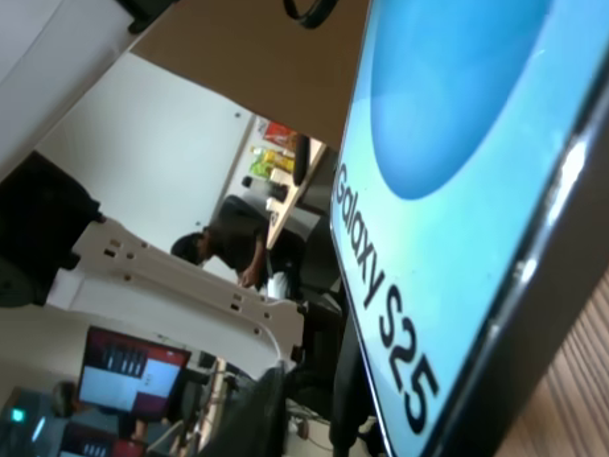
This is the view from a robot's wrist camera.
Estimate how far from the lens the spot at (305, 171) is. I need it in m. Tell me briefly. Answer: 2.18 m.
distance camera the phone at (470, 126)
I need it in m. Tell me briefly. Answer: About 0.04 m from the camera.
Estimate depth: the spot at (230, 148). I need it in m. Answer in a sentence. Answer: It's roughly 2.78 m from the lens.
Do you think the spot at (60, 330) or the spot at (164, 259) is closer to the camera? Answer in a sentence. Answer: I'd say the spot at (164, 259).
